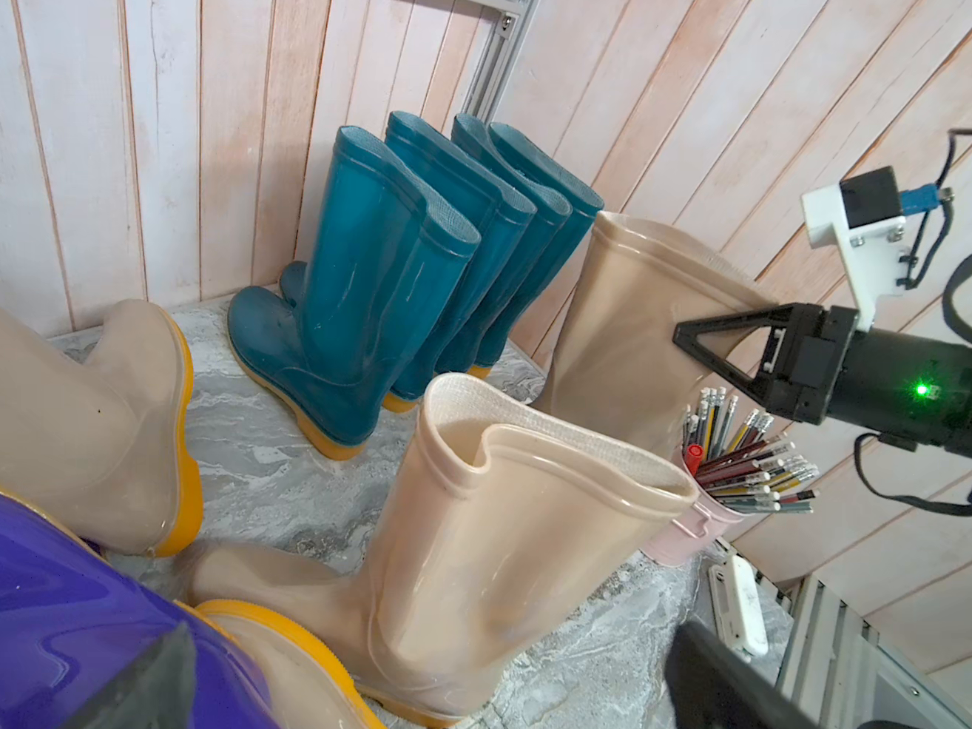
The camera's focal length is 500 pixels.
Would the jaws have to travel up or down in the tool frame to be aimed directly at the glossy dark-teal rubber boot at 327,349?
down

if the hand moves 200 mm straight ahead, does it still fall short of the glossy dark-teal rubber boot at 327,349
Yes

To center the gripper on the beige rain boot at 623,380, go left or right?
right

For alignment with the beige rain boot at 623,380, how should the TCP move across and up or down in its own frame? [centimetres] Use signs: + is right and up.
16.0, -11.0

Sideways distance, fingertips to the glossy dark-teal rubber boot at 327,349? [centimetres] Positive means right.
-9.7

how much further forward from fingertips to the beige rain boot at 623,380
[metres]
0.300

